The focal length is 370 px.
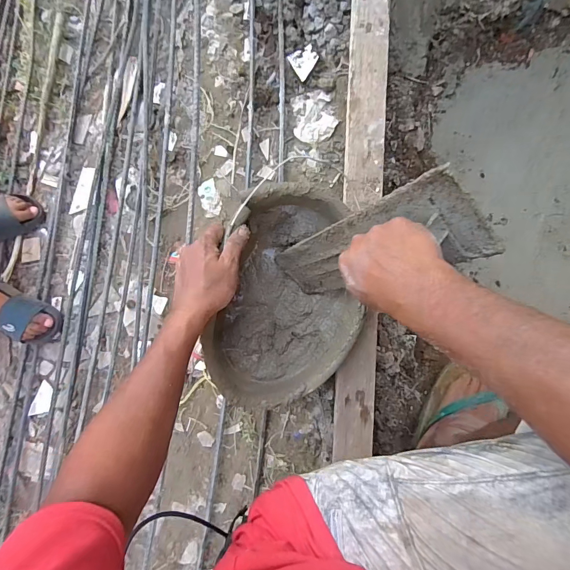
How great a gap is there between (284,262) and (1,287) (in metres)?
0.714

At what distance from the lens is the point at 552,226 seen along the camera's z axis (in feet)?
2.439

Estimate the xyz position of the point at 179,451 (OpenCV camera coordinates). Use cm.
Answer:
(-21.8, 34.5, 75.7)

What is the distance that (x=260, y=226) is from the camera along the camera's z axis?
0.569m

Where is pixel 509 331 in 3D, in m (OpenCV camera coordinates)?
(0.159, 0.033, 0.261)

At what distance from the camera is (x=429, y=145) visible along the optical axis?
80.1 cm

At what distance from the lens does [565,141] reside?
0.758m

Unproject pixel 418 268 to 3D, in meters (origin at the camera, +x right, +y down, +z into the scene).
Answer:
(0.118, -0.014, 0.325)

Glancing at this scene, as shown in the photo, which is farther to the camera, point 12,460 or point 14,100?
point 14,100

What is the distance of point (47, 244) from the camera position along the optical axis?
2.859 ft

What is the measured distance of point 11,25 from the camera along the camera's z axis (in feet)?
3.093

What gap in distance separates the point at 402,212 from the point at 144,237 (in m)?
0.588

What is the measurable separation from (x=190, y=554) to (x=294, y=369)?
1.562 feet

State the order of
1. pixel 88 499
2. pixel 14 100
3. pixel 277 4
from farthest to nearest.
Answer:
1. pixel 14 100
2. pixel 277 4
3. pixel 88 499

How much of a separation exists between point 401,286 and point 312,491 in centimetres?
25.9

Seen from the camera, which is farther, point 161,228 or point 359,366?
point 161,228

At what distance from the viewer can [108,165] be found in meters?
0.846

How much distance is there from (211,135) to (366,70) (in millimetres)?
354

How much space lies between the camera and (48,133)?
0.904 meters

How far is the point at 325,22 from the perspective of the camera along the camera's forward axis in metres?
0.776

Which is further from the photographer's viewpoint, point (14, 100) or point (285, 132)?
point (14, 100)

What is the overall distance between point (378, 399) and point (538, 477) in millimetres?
385

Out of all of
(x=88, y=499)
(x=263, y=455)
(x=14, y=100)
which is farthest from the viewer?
(x=14, y=100)
